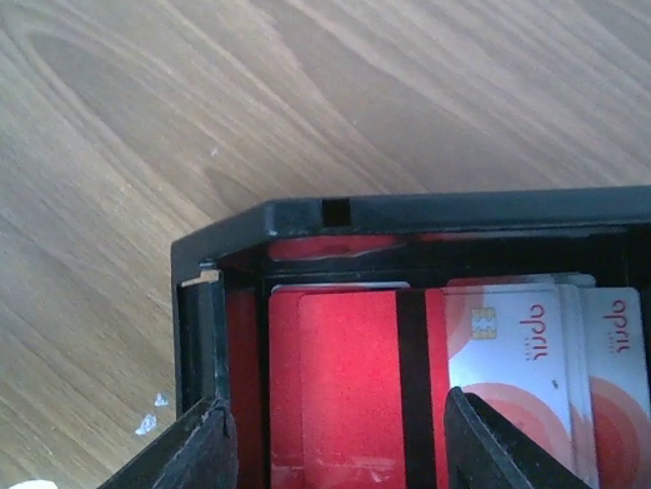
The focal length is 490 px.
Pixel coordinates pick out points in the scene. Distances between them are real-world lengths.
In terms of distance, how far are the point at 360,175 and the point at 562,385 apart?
4.26 inches

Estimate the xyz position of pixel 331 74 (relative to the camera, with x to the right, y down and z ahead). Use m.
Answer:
(0.003, -0.071, 0.205)

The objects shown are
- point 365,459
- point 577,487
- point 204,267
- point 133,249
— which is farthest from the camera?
point 133,249

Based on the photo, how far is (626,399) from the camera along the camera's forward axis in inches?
6.70

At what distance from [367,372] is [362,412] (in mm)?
14

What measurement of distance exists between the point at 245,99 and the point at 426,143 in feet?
0.252

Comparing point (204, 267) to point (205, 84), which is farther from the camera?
point (205, 84)

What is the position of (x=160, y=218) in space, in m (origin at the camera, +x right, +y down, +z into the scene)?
(-0.066, -0.010, 0.198)

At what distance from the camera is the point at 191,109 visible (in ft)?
0.670

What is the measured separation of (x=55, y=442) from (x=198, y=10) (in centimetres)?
18.4

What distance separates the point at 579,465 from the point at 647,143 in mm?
131

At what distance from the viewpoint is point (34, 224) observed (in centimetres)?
19.9

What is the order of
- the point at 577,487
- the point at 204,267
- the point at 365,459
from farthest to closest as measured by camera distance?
the point at 365,459 → the point at 204,267 → the point at 577,487

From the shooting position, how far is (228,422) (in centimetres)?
9.5

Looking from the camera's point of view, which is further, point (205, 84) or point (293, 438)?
point (205, 84)

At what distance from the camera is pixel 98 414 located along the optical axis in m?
0.188

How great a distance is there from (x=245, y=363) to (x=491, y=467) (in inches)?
4.05

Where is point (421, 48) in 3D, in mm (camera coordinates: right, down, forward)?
(41, -83, 206)

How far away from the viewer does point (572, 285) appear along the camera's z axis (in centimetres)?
17.3

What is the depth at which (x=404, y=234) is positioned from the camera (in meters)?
0.112

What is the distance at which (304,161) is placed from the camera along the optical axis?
0.655 ft

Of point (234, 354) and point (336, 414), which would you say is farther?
point (336, 414)

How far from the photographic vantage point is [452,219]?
111mm
